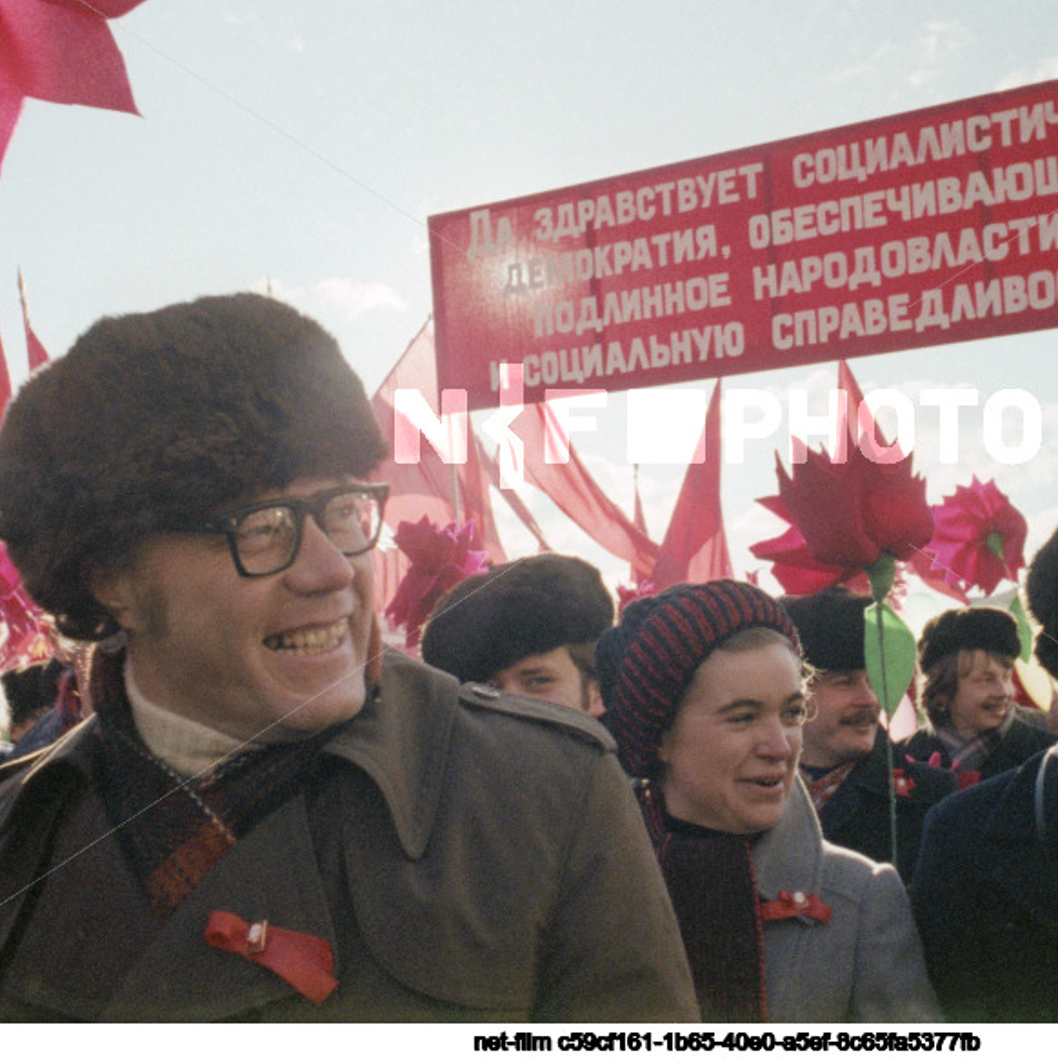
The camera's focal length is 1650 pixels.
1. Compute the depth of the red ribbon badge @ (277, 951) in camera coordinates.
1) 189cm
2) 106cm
2
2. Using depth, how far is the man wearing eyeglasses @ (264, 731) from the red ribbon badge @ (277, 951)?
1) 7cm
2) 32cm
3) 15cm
3
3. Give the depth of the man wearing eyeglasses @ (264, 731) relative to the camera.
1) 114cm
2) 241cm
1
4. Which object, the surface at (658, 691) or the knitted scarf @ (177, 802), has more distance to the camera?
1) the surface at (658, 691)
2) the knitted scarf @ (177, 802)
1
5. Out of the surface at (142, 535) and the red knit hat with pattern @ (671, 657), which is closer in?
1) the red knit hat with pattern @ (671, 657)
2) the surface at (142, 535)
2
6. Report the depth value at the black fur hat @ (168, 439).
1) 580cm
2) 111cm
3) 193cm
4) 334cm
2
